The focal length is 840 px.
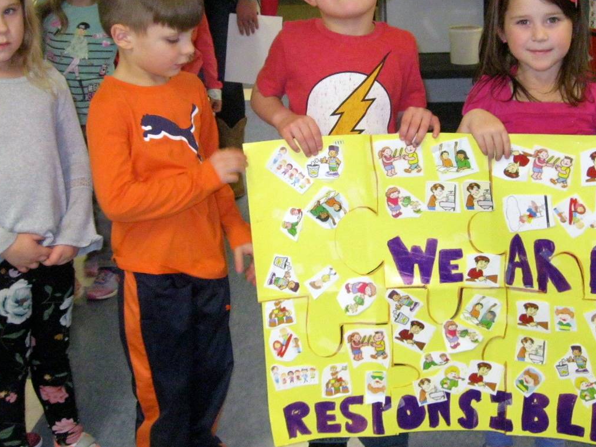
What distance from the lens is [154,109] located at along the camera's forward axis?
5.19ft

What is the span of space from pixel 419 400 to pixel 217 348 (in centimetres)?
42

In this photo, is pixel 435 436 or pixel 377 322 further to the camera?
pixel 435 436

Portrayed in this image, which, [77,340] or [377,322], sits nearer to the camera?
[377,322]

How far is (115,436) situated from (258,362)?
471mm

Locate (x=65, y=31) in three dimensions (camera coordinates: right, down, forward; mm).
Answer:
(-666, -551, 2433)

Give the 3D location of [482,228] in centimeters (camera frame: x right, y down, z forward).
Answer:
(34, 1, 154)

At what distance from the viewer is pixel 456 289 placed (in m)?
1.57

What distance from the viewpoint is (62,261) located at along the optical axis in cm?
178

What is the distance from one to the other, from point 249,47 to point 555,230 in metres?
1.95

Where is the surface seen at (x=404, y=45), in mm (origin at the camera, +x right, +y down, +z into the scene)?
(221, -371, 1733)

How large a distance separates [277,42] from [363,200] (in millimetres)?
435

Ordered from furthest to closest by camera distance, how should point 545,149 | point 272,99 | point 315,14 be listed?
point 315,14
point 272,99
point 545,149

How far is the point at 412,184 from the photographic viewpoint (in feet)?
5.07

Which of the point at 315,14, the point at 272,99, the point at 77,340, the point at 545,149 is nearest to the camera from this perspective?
the point at 545,149

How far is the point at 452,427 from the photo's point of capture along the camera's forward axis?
1685mm

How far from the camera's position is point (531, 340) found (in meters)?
1.59

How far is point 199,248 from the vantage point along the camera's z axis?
65.1 inches

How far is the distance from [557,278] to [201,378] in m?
0.75

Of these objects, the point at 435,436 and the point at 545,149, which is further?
the point at 435,436

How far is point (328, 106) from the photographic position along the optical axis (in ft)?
5.61

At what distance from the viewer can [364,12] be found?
1684 mm

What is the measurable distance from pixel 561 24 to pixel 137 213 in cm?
88
